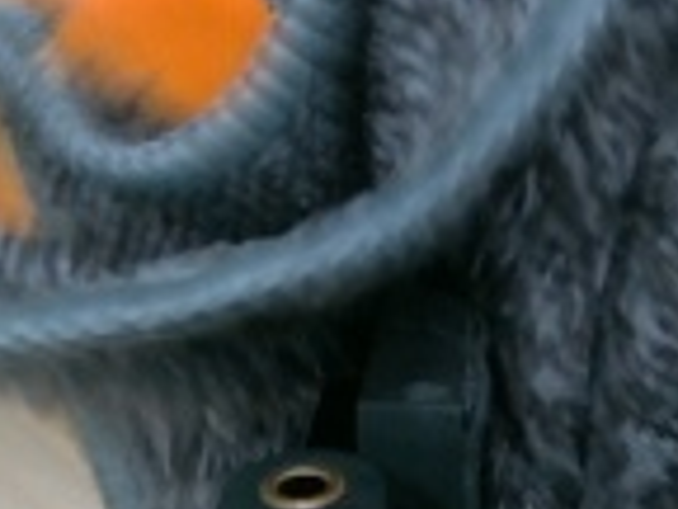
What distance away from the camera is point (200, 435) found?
0.323ft

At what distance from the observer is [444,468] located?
0.076 m

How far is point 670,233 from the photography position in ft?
0.284

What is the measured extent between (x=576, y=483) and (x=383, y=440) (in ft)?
0.071

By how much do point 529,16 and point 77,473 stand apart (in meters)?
0.130

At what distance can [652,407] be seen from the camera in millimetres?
86

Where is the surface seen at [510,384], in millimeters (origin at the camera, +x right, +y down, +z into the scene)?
(15, 11, 89)

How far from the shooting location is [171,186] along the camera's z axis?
95 millimetres

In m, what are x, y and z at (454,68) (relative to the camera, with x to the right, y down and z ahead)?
(0.010, -0.016, 0.086)

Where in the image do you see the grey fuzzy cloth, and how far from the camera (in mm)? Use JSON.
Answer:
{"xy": [628, 49], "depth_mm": 87}

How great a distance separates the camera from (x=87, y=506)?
181 millimetres

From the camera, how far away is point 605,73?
0.286 ft

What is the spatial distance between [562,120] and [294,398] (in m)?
0.035

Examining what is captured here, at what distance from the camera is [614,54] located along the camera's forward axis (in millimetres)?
87
